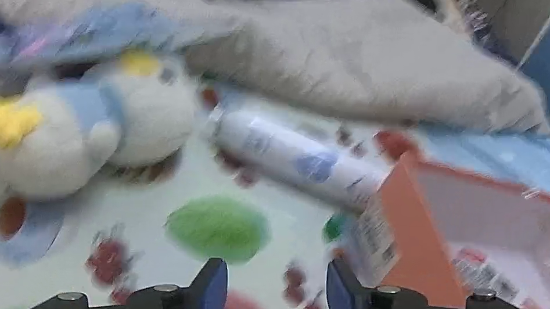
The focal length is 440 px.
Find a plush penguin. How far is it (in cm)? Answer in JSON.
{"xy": [82, 140], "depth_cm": 33.9}
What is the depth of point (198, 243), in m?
0.413
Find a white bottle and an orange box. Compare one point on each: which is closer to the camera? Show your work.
White bottle: pixel (297, 164), depth ≈ 50.3 cm
Orange box: pixel (419, 222), depth ≈ 39.5 cm
Depths: 39.5 < 50.3
Closer to the camera: orange box
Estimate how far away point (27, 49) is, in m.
0.360
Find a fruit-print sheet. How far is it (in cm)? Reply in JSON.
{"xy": [215, 222], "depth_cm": 44.1}
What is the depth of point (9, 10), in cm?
47.6
